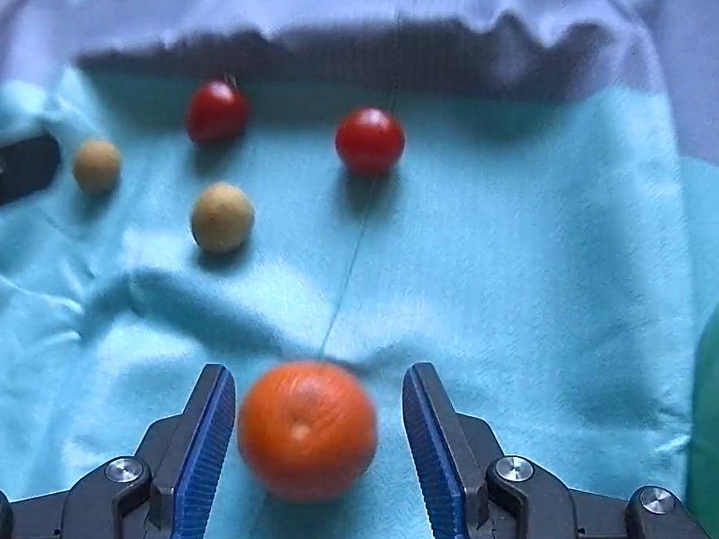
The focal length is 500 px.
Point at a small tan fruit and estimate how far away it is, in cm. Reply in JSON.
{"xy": [220, 214], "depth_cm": 18.8}
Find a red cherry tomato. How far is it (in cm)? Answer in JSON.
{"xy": [367, 141], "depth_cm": 19.3}
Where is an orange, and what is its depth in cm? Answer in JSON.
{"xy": [305, 425], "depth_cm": 12.7}
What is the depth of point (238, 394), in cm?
17.0
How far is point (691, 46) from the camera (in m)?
0.208
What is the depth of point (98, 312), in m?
0.196
